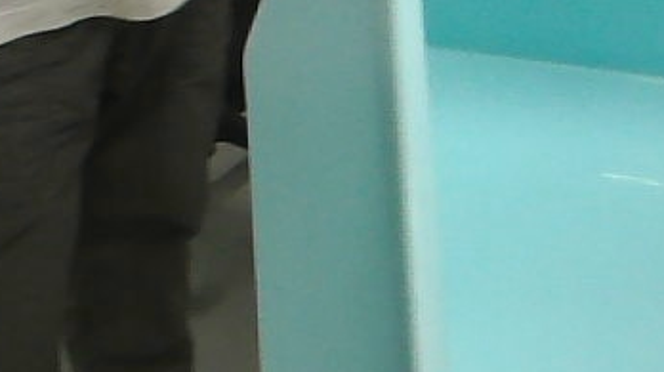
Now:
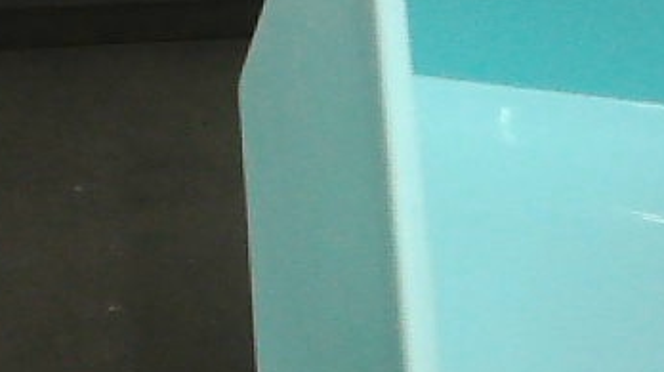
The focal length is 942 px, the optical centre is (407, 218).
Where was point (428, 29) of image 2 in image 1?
[442, 41]
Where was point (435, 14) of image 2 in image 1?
[449, 26]
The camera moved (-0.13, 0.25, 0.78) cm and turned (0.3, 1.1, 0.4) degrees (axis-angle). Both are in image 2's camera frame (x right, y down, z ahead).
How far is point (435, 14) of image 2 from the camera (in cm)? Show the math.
Match in image 1: (449, 26)
Lens distortion: small
Without the rotation = (449, 26) rotated by (-0.3, -1.1, -0.4) degrees = (430, 31)
Disparity in y = 31 − 14 = 17 px
Pixels from centre = 31 − 218 = -187 px
Depth = (focal length × move down − pixels from centre × move ahead) ÷ disparity = (942 × 0.25 − (-187) × 0.78) ÷ 17 = (235.5 − (-145.86)) ÷ 17 = 381.36 ÷ 17 = 22.4 cm
